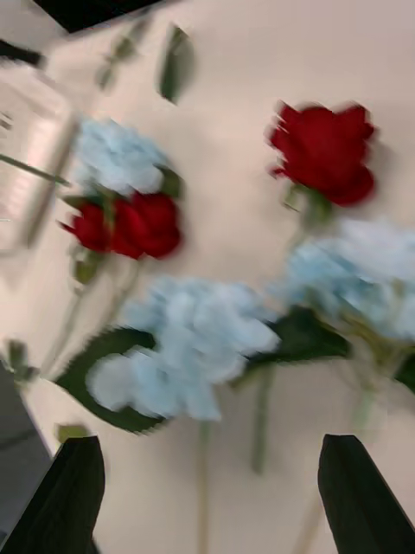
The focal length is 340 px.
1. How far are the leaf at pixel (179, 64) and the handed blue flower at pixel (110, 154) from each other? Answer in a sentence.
The leaf at pixel (179, 64) and the handed blue flower at pixel (110, 154) are 8.7 inches apart.
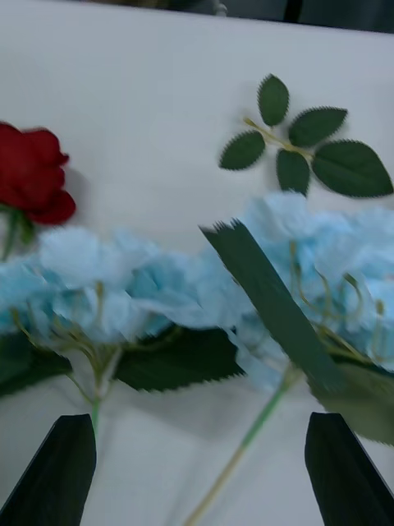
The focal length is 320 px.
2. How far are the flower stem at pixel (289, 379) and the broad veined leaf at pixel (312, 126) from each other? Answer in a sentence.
The flower stem at pixel (289, 379) and the broad veined leaf at pixel (312, 126) are 8.5 inches apart.
